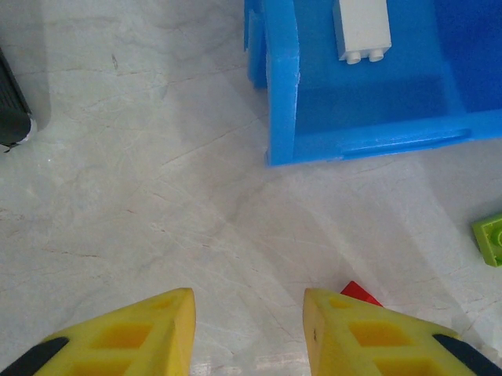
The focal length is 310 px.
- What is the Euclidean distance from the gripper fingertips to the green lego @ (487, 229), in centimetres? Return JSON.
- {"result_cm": 20.9}
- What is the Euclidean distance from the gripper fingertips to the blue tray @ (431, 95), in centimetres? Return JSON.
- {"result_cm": 20.9}
